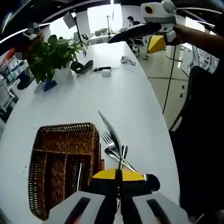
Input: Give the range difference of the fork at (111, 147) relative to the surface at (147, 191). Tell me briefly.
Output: It's 230 mm farther away.
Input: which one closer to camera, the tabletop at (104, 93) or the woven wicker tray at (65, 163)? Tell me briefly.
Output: Going with the woven wicker tray.
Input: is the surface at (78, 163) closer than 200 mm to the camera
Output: No.
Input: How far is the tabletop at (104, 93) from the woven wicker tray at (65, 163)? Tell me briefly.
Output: Around 337 mm, point to point.
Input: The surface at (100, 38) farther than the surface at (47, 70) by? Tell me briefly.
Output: Approximately 1951 mm.
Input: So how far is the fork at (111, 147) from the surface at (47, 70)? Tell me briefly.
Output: Roughly 547 mm in a straight line.
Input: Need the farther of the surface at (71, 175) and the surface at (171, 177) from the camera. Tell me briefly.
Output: The surface at (71, 175) is the more distant one.
